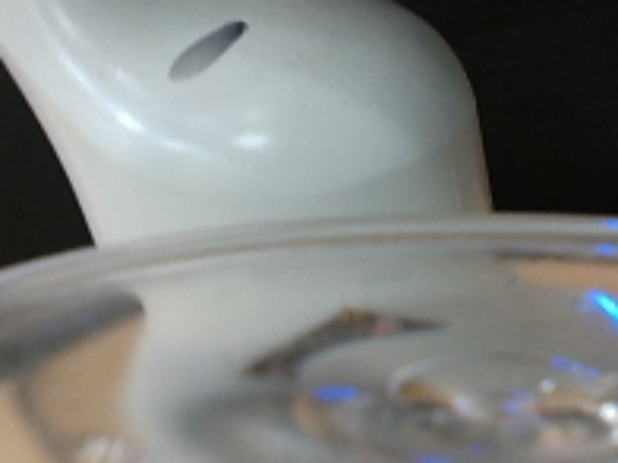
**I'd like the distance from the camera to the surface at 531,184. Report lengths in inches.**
24.7 in

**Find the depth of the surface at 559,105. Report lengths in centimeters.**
61.6 cm

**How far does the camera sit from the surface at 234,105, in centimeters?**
22.3 cm

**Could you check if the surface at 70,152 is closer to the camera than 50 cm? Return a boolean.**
true

